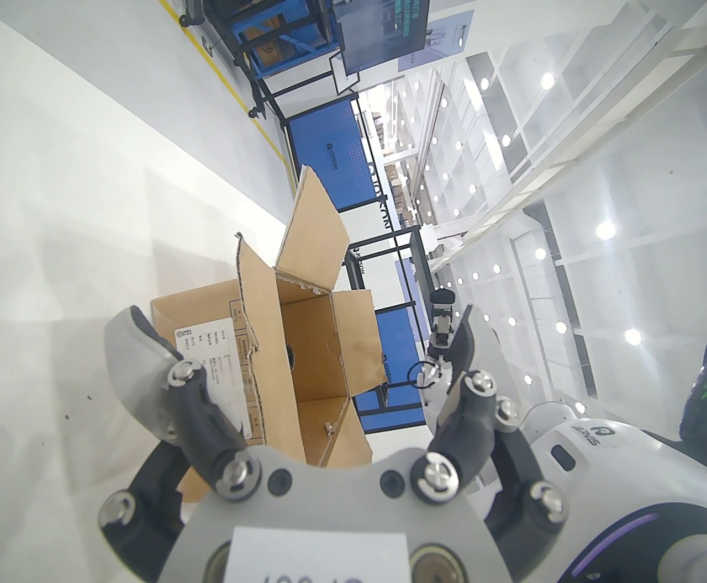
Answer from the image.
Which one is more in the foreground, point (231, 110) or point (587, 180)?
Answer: It looks like point (231, 110) is nearer.
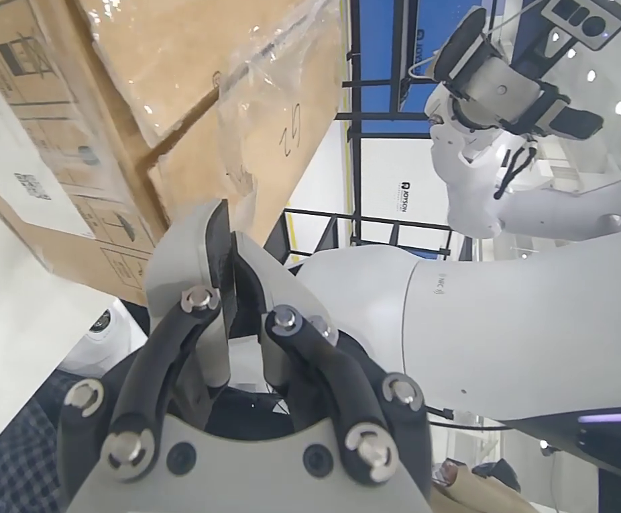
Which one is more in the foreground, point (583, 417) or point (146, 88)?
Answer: It looks like point (146, 88) is nearer.
